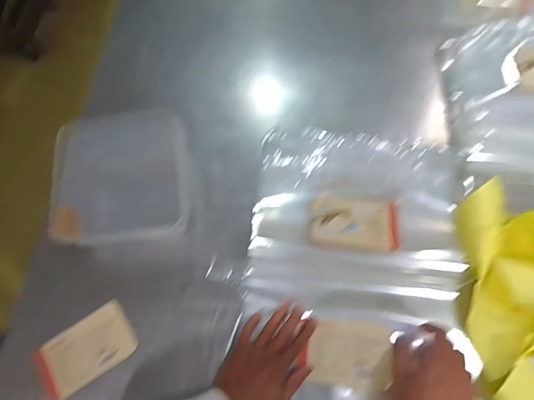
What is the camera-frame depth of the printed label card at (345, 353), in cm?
52.7
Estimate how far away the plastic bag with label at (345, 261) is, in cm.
59.7
